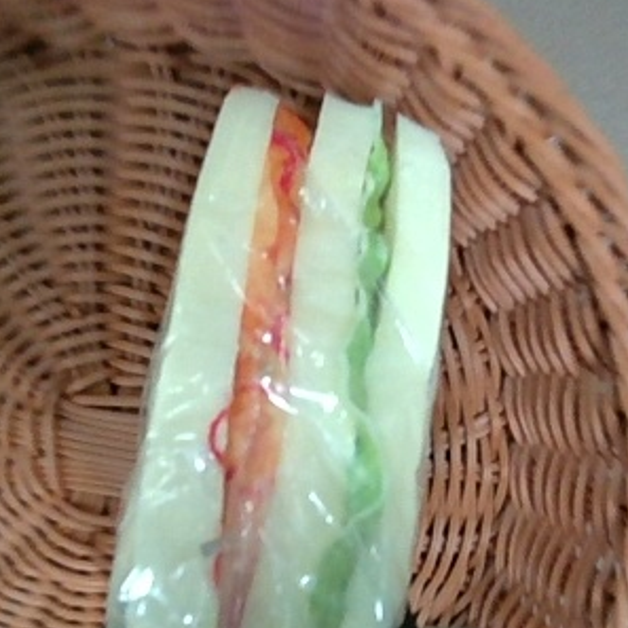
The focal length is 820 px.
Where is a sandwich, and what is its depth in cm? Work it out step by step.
Pixel: (273, 502)
Edges: (140, 449), (418, 492)
Size in the image = √((418 − 140)² + (492 − 449)²) = 281 px
Physical size ≈ 4.5 cm
Distance = focal length × physical size ÷ size in the image = 820 × 4.5 ÷ 281 = 13.1 cm
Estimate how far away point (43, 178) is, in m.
0.217
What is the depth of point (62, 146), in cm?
21.4
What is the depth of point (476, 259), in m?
0.209
